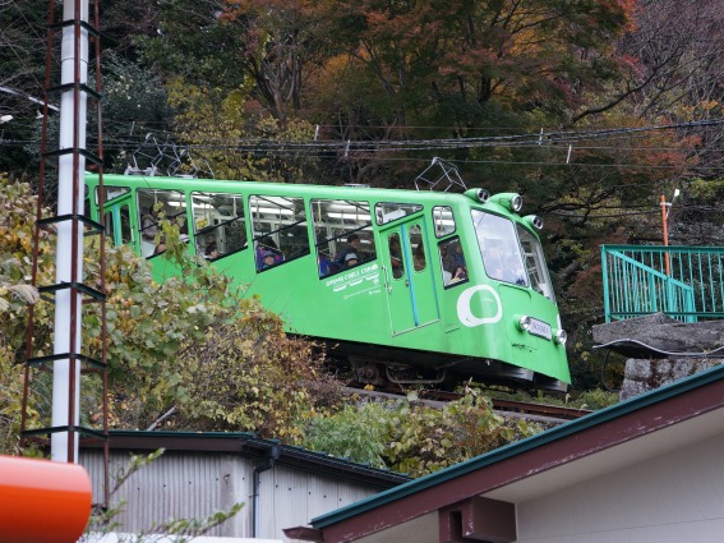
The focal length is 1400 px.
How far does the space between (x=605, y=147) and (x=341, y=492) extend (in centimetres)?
1687

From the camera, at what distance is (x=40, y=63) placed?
3514 centimetres

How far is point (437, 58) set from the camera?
28.4 metres

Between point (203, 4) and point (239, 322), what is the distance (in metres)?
17.2

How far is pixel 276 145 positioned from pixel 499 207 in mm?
9679

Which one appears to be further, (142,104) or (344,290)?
(142,104)

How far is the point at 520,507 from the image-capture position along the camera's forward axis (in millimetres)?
7865

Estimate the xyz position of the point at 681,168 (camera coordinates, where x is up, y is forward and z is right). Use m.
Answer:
(2.08, 28.24, 6.43)

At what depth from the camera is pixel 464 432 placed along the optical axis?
58.6 feet

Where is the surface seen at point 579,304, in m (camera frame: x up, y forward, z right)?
(-0.71, 30.03, 4.65)

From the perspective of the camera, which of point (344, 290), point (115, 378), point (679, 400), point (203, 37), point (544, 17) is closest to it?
point (679, 400)

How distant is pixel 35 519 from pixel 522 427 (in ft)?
46.6

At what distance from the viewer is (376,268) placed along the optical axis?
2091cm

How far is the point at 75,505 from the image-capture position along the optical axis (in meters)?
4.24

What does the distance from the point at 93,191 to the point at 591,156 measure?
10321 millimetres

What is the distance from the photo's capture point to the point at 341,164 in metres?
32.5

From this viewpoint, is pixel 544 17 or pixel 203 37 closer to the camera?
pixel 544 17

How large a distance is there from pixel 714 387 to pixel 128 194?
17.4 meters

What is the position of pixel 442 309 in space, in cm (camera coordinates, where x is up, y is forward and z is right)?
(-57, 2073, 119)

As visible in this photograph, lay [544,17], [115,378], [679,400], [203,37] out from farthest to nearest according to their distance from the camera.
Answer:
[203,37], [544,17], [115,378], [679,400]

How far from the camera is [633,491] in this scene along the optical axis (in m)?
7.58

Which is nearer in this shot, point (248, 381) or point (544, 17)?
point (248, 381)

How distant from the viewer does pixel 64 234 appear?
24.5 feet
